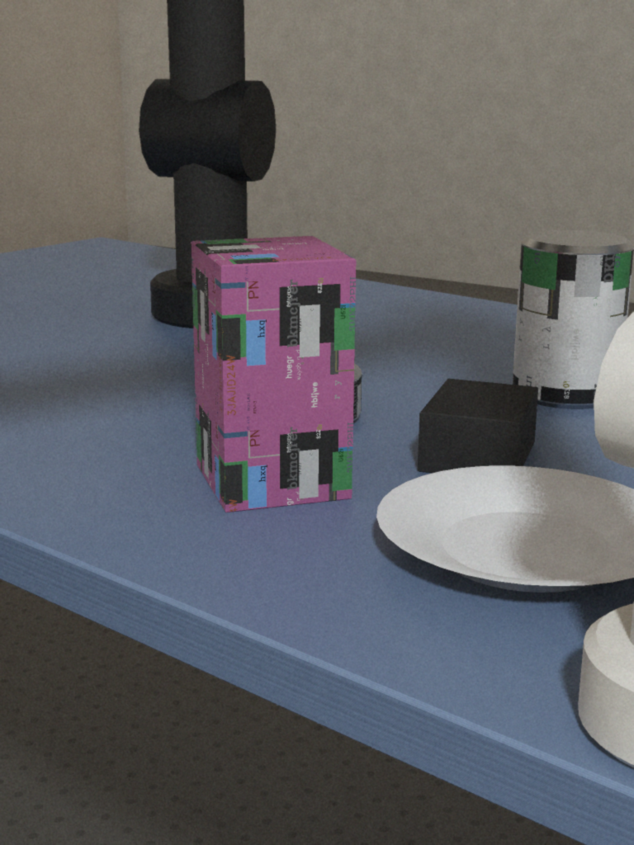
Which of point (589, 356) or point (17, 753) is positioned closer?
point (589, 356)

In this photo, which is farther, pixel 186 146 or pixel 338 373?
pixel 186 146

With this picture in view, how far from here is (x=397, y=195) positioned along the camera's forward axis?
4493 millimetres

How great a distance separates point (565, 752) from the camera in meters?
0.413

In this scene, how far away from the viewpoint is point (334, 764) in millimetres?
1511

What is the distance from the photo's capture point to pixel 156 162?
0.987 meters

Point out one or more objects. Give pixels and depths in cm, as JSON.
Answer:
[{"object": "box", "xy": [476, 426], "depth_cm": 65.6}, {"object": "plate", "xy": [516, 526], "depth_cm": 59.3}]

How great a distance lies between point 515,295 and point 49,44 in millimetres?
2081

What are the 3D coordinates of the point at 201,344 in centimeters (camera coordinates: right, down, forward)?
(-6.3, -4.2, 64.0)

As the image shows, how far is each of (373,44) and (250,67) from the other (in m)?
0.560

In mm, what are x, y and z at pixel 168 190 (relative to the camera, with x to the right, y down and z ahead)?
(-635, -996, 5044)

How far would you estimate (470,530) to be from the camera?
58.8 cm

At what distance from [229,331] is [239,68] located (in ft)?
1.482

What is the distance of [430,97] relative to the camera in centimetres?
431.8

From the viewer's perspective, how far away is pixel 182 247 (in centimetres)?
100.5

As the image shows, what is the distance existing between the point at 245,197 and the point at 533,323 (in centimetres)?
32.7

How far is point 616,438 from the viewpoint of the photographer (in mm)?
389

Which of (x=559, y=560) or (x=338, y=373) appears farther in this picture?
(x=338, y=373)
